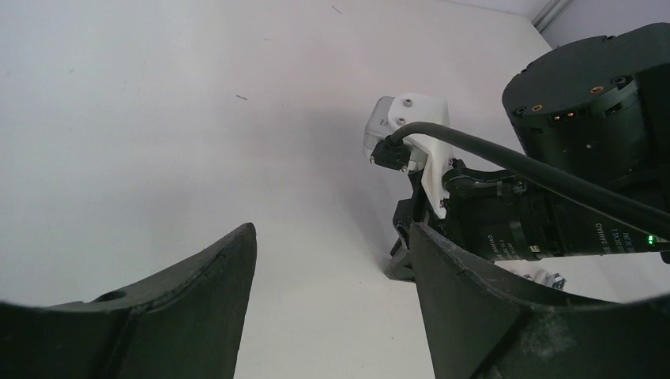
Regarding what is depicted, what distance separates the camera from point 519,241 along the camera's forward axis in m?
0.213

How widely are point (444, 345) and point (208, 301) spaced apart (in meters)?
0.071

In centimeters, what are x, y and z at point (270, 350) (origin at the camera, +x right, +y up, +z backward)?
(-5.3, -12.3, -26.5)

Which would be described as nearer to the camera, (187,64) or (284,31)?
(187,64)

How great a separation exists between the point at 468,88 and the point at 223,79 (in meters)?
0.384

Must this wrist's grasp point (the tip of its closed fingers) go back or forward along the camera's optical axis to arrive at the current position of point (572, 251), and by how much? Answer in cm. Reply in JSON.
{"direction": "forward", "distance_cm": 4.9}

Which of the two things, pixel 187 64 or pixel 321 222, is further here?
pixel 187 64

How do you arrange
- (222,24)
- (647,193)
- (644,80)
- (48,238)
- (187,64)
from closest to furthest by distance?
(644,80)
(647,193)
(48,238)
(187,64)
(222,24)

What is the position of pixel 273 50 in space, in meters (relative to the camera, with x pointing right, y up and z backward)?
(-0.084, 0.186, -0.443)

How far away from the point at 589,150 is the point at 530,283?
10.4 cm

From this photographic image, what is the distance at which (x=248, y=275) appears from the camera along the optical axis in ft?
0.440

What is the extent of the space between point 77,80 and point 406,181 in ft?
1.167

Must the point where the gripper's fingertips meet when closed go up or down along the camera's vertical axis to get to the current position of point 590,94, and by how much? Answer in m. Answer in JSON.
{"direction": "up", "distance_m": 0.058}

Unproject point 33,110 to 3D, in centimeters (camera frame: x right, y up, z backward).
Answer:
(-26.9, 7.3, -29.8)

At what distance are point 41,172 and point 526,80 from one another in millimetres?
353

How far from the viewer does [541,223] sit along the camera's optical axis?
0.202 meters

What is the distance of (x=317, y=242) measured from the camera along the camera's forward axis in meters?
0.325

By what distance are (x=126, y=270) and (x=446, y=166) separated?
24.8 cm

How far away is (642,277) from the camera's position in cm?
46.0

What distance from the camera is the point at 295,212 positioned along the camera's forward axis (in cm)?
33.3

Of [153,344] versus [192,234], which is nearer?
[153,344]

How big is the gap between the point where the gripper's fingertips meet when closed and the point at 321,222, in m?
0.189

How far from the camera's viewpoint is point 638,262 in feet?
1.553

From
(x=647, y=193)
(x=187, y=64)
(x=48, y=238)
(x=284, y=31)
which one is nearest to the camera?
(x=647, y=193)

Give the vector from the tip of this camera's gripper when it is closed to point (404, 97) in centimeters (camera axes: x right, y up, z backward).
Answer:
(4.6, 7.9, -7.2)

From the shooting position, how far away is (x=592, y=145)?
15.1 cm

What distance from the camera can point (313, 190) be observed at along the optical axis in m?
0.353
